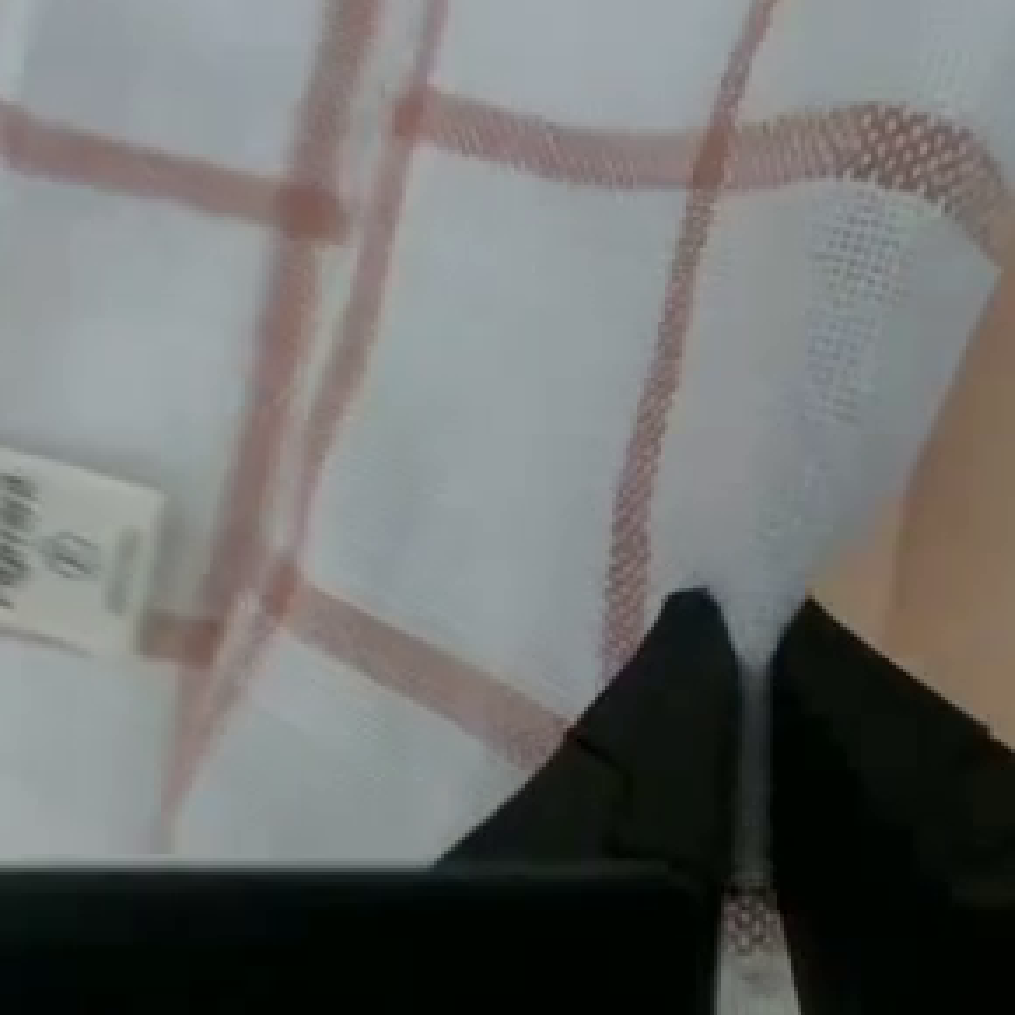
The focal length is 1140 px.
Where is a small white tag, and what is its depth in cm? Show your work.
Location: (43, 558)
Edges: (23, 633), (65, 467)
Size in pixels = √((65 - 23)² + (633 - 467)²) = 171 px
Physical size ≈ 2.5 cm
Depth = focal length × physical size / size in pixels = 1140 × 2.5 / 171 = 16.7 cm
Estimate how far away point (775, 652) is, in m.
0.092
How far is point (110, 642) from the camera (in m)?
0.164
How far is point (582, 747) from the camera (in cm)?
7.3
